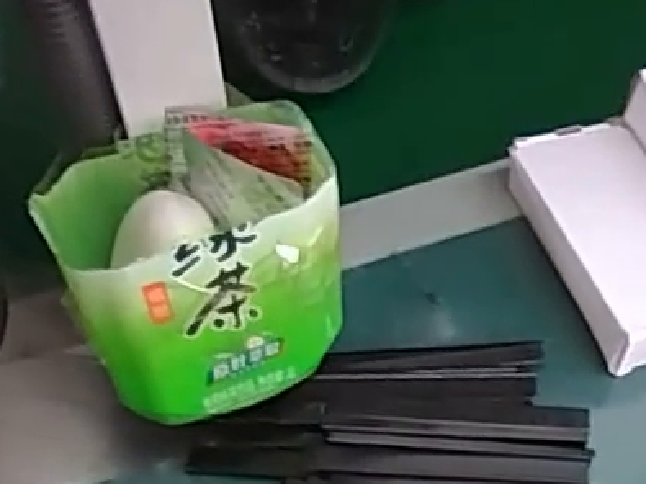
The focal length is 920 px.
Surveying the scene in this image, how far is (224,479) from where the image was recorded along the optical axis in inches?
15.72

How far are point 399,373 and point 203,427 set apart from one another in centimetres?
9.2

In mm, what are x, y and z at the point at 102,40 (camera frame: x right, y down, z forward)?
(-79, -72, 331)

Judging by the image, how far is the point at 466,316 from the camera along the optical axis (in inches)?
17.66

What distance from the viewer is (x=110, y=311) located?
324 mm

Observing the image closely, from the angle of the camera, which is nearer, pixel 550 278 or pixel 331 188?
pixel 331 188

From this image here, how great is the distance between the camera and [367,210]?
50.0 cm

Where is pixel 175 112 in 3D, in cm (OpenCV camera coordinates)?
(-5.7, -5.0, 35.6)

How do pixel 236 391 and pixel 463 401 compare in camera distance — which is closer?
pixel 236 391

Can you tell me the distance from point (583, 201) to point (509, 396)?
5.50 inches

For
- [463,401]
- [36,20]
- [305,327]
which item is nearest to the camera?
[36,20]

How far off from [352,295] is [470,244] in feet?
0.23

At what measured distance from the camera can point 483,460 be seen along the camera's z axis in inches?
15.34

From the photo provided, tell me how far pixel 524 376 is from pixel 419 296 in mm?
67

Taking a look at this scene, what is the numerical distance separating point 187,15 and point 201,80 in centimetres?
2.9

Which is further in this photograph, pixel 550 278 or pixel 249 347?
pixel 550 278

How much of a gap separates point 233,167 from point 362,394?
133mm

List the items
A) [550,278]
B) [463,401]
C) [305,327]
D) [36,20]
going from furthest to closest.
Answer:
[550,278]
[463,401]
[305,327]
[36,20]

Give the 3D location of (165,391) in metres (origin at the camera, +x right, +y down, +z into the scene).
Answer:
(-0.060, 0.058, 0.355)

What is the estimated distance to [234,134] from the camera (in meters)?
0.35

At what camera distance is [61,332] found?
0.46m

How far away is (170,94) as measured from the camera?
35.4 cm

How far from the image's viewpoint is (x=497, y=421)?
40.4 cm
